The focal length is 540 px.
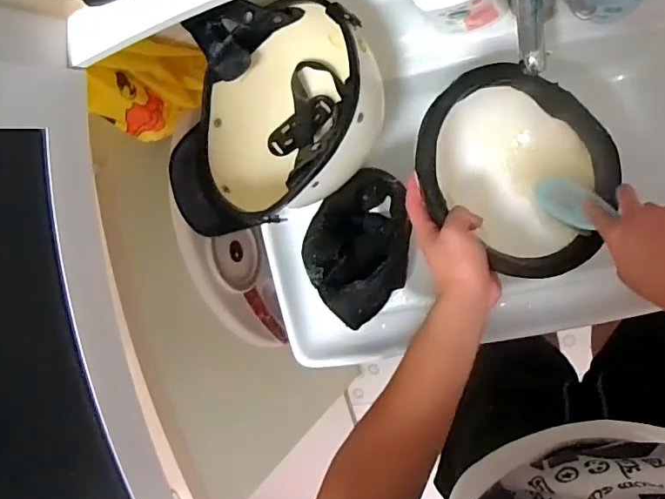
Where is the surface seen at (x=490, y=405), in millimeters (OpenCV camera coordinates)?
(213, 226, 719)

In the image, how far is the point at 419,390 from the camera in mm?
464

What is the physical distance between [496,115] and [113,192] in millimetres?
615

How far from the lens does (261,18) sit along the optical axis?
59.2cm

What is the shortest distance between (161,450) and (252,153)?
538 millimetres

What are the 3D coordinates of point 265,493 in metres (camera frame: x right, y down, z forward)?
(-0.162, 0.483, 1.002)

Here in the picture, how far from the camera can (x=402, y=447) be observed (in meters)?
0.448

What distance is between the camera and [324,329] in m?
0.720

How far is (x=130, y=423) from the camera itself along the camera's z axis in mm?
436

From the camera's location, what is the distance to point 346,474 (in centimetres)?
44.8

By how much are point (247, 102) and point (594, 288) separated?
0.479m

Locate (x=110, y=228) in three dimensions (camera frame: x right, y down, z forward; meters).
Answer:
(-0.373, -0.023, 0.839)

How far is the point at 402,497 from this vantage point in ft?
1.448

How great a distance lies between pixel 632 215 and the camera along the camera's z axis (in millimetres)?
448

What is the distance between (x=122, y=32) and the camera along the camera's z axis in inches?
15.70
